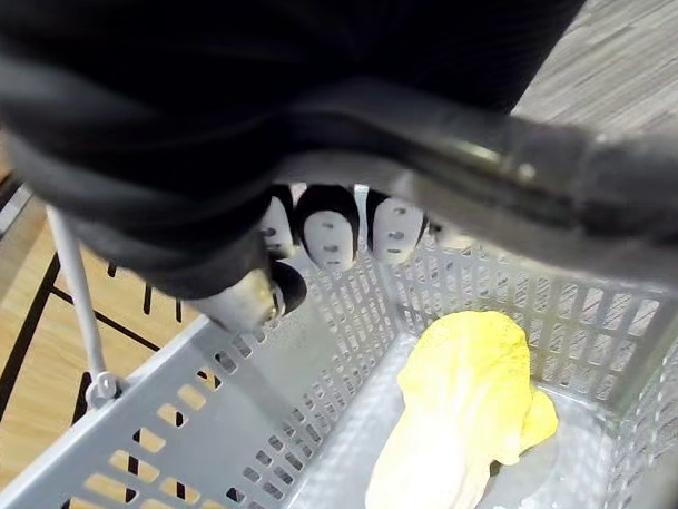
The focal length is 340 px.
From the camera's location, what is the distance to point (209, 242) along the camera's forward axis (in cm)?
7.0

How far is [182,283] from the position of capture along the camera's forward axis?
7.7 centimetres

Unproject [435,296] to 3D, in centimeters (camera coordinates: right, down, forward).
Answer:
(9.0, 4.0, 31.4)

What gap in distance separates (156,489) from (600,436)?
0.311 m

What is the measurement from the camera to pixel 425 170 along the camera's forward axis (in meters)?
0.061

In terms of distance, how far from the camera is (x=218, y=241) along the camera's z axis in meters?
0.071

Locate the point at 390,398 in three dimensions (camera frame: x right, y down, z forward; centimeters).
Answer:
(5.0, 14.2, 32.5)

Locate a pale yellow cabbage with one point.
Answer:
[464, 414]

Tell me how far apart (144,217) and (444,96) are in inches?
2.37

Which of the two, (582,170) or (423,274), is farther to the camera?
(423,274)

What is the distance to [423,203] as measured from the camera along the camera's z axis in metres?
0.066

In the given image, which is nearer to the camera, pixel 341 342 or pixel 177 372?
pixel 177 372

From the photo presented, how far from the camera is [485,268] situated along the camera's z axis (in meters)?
0.266

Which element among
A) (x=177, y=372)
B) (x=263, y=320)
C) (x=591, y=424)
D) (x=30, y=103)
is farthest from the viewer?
(x=591, y=424)

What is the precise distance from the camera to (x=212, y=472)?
0.214m

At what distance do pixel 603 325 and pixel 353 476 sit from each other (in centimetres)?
22.7

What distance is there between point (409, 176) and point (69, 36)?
0.171 feet

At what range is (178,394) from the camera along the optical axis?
0.186 meters
